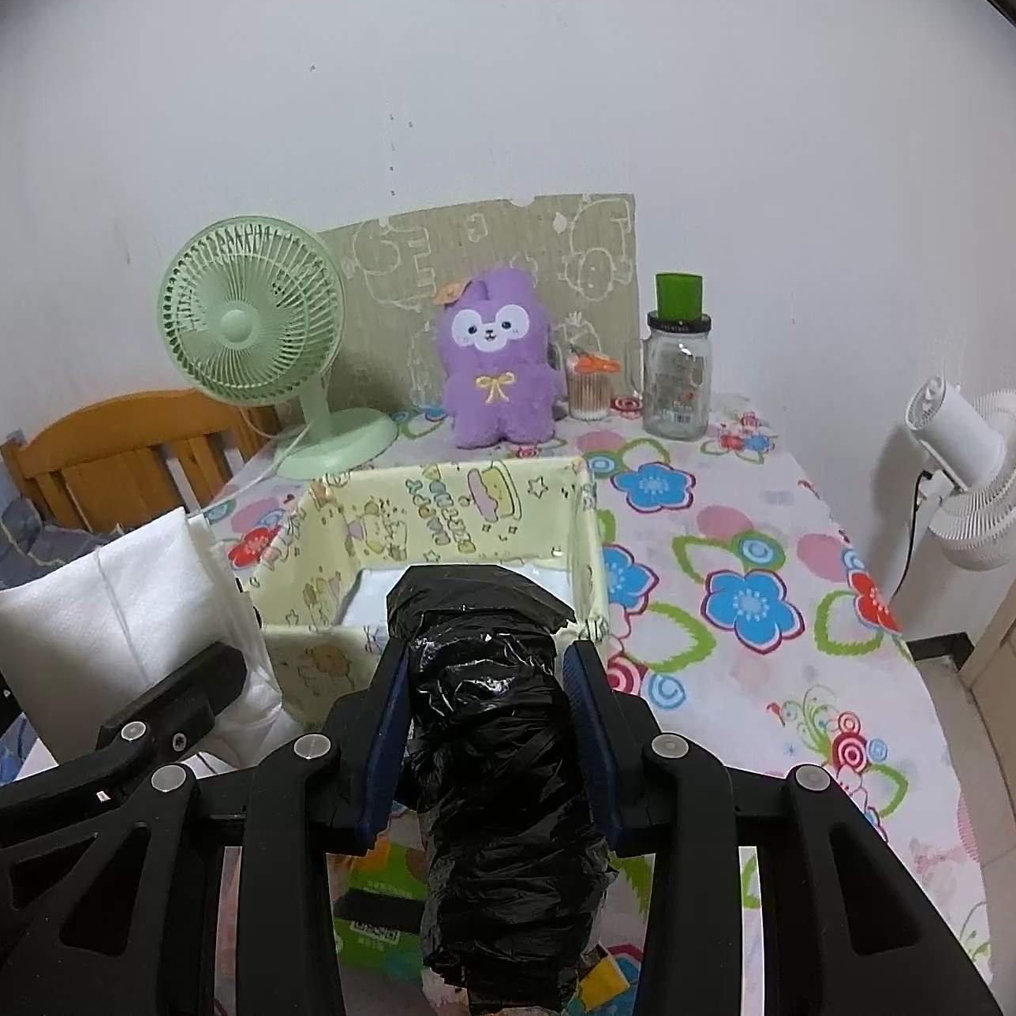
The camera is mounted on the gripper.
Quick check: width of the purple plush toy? 0.123 metres
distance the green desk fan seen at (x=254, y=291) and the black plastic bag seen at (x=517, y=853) 0.490 metres
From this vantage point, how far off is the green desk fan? 0.393 metres
